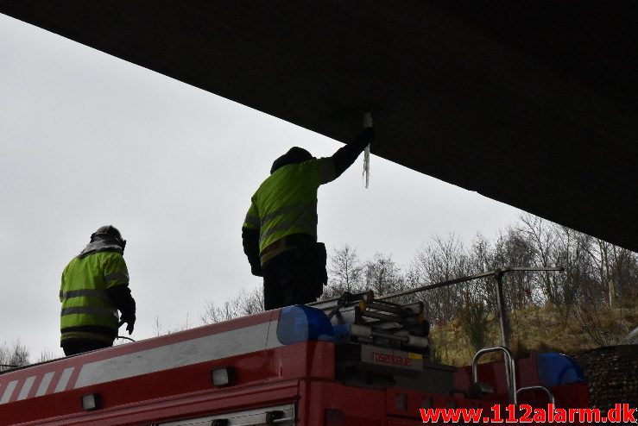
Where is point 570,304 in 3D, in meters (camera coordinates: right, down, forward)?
(11.31, 4.14, 34.03)

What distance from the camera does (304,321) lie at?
3.77 meters

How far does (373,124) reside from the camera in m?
7.27

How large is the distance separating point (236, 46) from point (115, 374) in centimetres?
274

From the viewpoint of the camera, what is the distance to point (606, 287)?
3812 cm

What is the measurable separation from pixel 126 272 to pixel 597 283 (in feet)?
116

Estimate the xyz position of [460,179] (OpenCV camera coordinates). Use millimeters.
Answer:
(1585, -372, 8461)

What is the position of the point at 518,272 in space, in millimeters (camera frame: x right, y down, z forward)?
(10950, 3294, 41500)

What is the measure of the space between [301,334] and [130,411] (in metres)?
1.29

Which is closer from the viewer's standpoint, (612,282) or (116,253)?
(116,253)

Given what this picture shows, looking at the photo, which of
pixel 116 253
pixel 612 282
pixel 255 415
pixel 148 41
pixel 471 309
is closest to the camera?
pixel 255 415

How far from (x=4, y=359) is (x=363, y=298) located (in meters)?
79.2

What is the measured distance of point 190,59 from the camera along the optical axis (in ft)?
19.8

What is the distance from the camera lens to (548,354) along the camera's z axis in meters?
4.87

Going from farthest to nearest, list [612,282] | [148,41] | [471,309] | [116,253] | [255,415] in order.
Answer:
[612,282] > [471,309] > [116,253] > [148,41] > [255,415]

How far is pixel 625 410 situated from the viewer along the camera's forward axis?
4.89 meters

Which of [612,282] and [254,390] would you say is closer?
[254,390]

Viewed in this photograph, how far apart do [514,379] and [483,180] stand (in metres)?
4.41

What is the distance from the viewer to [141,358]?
4.46m

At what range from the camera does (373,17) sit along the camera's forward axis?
18.1 feet

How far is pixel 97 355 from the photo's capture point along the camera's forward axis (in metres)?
4.75

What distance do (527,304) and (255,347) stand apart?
35.7 meters

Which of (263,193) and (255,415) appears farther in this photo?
(263,193)
